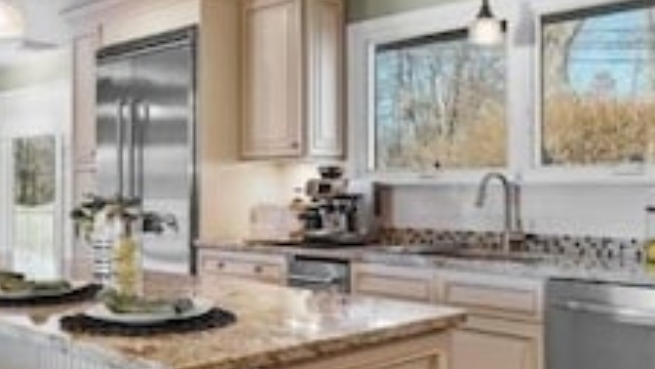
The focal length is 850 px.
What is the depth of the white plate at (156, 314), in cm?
188.5
